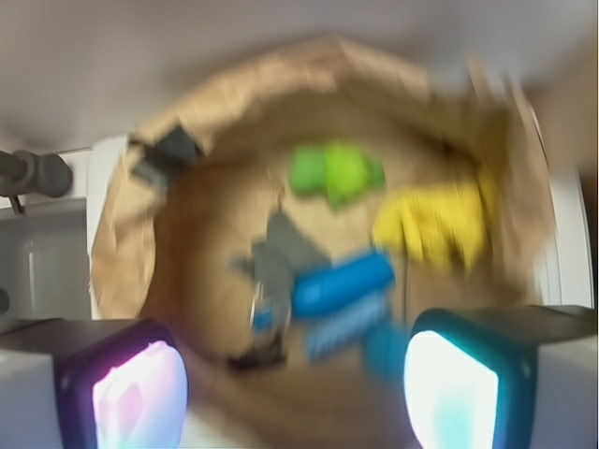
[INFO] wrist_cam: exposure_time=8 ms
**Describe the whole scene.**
A blurry view from above shows an open brown paper bag holding small green, yellow, blue, grey and dark objects. Two gripper fingers with brightly glowing pads come in from the bottom corners. Pale surfaces surround the bag, with part of a grey basin and a tap-like fixture at the left.

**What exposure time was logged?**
The logged exposure time was 8 ms.

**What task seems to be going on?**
A gripper seems to be reaching in to pick up one of several small objects.

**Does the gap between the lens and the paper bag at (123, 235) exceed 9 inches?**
No

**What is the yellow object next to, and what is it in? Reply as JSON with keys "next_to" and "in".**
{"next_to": "green object", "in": "brown paper bag"}

